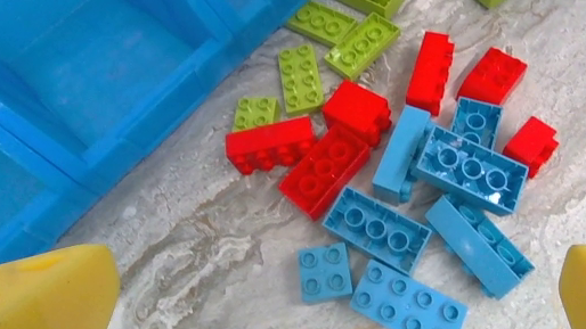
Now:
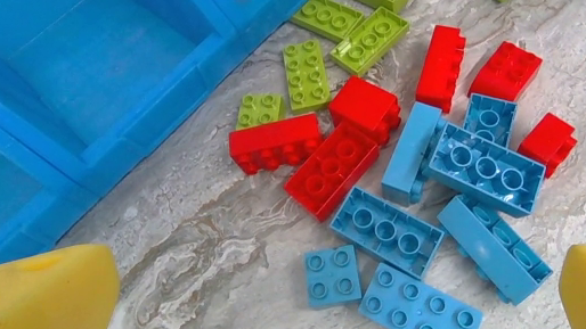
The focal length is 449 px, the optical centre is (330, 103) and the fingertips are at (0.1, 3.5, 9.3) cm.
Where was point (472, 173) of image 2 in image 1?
[459, 173]
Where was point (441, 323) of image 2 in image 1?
[428, 317]
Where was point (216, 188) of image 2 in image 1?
[212, 188]
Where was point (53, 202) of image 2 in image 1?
[54, 201]
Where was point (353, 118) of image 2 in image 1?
[346, 121]
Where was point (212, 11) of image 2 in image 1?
[210, 17]
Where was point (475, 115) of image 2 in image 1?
[463, 118]
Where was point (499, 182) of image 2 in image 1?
[484, 183]
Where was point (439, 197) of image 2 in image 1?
[428, 196]
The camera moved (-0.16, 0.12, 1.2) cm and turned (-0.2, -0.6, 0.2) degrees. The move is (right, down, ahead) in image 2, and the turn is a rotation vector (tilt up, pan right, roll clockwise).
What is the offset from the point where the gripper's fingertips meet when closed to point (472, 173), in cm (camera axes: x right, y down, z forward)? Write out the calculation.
Match in image 1: (459, 173)
Lens distortion: small
Corrected for the turn = (459, 173) rotated by (0.2, 0.6, -0.2) degrees = (464, 171)
Parallax in x = 464 − 472 = -8 px, too small to triangulate
Estimated depth ≈ 26.6 cm
Right of the camera = (x − centre x) × depth / focal length = (472 − 330) × 26.6 / 449 = 8.4 cm
Down from the camera = (y − centre y) × depth / focal length = (173 − 103) × 26.6 / 449 = 4.1 cm
From the fingertips = (right, down, depth) − fingertips = (8.4, 4.1, 26.6) − (0.1, 3.5, 9.3) = (8.3, 0.6, 17.3) cm
Would closing now pinch that exact spot? no
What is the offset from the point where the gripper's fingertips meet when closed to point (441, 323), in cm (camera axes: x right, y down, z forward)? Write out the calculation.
Match in image 1: (428, 317)
Lens distortion: small
Corrected for the turn = (428, 317) rotated by (0.2, 0.6, -0.2) degrees = (434, 315)
Parallax in y = 315 − 323 = -8 px, too small to triangulate
Estimated depth ≈ 24.6 cm
Right of the camera ≈ 6.2 cm
Down from the camera ≈ 12.2 cm
From the fingertips = (right, down, depth) − fingertips = (6.2, 12.2, 24.6) − (0.1, 3.5, 9.3) = (6.1, 8.7, 15.3) cm
Would closing now pinch that exact spot? no
